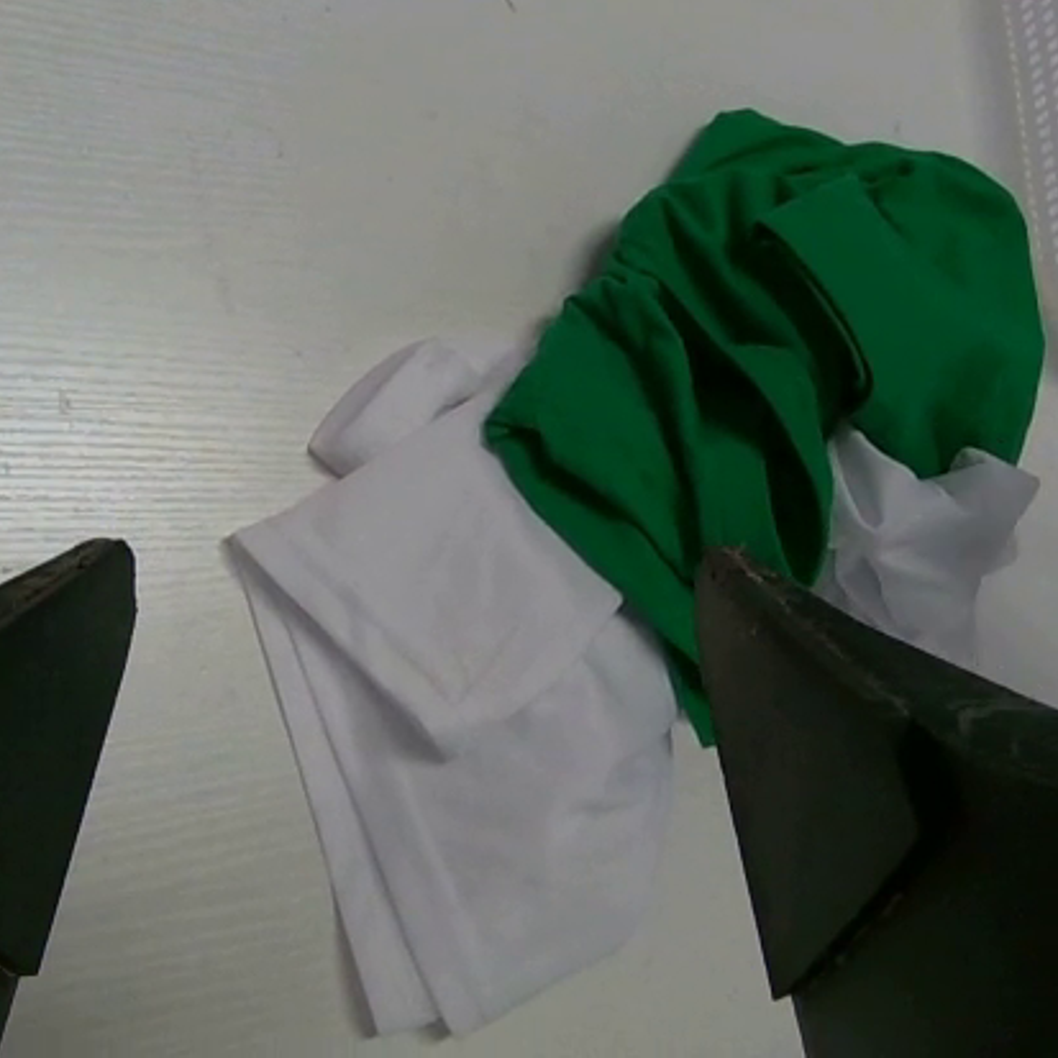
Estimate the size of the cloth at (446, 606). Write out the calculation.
Actual span ≈ 21.9 cm
Edges: (375, 369), (558, 977)
Span in pixels = √((558 − 375)² + (977 − 369)²) = 635 px
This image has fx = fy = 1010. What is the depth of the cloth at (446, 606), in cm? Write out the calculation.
Depth = focal length × actual span / span in pixels = 1010 × 21.9 / 635 = 34.8 cm
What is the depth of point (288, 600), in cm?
32.4
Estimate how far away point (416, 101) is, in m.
0.391
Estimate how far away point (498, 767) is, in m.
0.326
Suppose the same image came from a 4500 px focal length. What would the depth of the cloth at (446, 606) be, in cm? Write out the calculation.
Depth = focal length × actual span / span in pixels = 4500 × 21.9 / 635 = 155.2 cm
